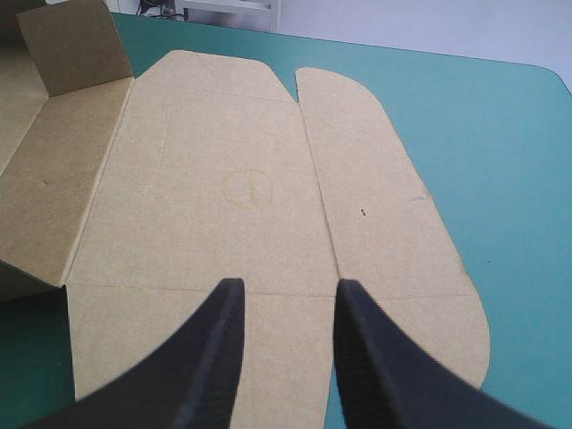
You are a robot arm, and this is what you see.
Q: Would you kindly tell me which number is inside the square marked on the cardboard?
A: The mark on the cardboard is a circle rather than a square, and it appears to contain a 1.
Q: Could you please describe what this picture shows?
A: An unfolded piece of brown cardboard with creases and flaps lies on a green surface, with two dark gripper fingers in the foreground.
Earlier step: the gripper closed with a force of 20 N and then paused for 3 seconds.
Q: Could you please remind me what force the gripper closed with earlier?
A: The gripper closed with a force of 20 N.
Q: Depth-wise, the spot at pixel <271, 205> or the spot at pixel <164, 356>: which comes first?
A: spot at pixel <164, 356>
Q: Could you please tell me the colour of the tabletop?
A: Teal green
